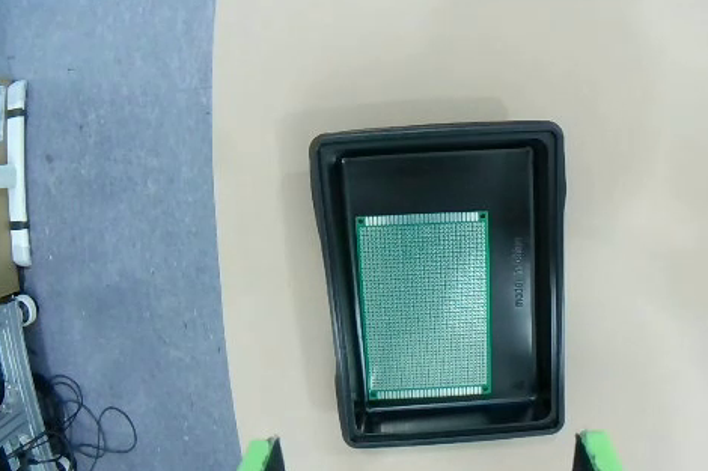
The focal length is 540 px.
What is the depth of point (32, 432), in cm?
113.3
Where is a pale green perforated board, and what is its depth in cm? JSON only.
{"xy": [424, 264], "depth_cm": 32.6}
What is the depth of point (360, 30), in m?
0.296
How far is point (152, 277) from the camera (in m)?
1.196
